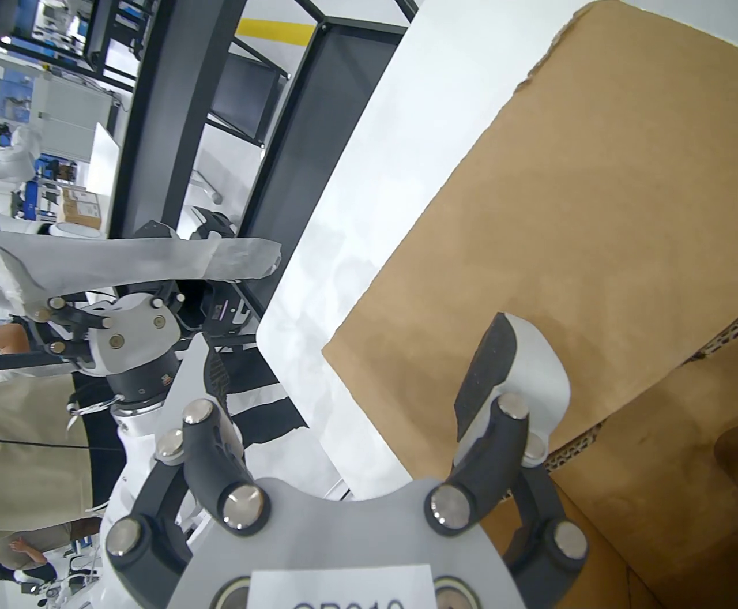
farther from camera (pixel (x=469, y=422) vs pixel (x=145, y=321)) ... pixel (x=145, y=321)
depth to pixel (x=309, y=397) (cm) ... 44.7
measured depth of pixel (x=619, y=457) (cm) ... 21.5
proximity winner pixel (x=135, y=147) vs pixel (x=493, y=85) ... pixel (x=493, y=85)
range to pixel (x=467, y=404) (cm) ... 9.0
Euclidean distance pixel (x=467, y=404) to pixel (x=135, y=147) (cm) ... 71.2
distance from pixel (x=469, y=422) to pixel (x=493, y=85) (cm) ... 34.2
